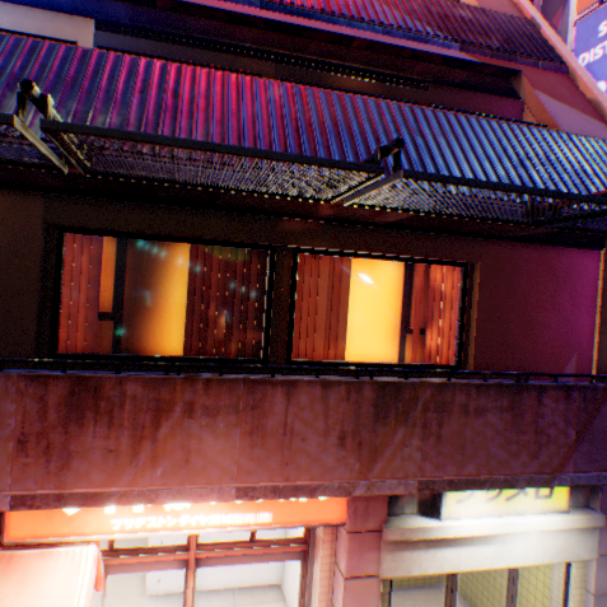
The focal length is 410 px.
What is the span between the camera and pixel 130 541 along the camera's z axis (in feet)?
31.7

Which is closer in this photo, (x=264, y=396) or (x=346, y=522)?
(x=264, y=396)

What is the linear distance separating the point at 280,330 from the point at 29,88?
12.8 feet

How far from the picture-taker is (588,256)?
269 inches

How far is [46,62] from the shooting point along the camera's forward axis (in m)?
4.05

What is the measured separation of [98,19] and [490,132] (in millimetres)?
6299

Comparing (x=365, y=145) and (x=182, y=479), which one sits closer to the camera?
(x=182, y=479)

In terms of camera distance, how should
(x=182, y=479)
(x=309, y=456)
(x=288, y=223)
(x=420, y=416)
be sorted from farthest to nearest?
(x=288, y=223) → (x=420, y=416) → (x=309, y=456) → (x=182, y=479)

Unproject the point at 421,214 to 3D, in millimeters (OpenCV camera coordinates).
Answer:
(1261, -973, 4486)

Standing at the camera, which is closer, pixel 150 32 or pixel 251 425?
pixel 251 425

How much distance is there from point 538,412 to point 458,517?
6.48 ft

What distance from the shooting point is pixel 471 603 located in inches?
354

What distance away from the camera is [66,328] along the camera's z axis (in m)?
5.01

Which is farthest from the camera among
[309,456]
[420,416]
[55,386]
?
[420,416]

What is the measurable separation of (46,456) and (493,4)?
10.9 metres

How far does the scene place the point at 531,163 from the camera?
18.0 feet

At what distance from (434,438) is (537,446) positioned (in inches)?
53.3

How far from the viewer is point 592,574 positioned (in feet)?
21.8

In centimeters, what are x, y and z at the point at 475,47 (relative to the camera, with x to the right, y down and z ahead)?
(289, -436, 701)

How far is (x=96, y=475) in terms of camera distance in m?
3.66

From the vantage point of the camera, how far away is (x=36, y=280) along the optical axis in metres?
4.57

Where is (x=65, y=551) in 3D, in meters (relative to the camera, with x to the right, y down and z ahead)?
(-2.70, 2.80, 4.52)

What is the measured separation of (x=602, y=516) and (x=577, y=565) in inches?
36.0
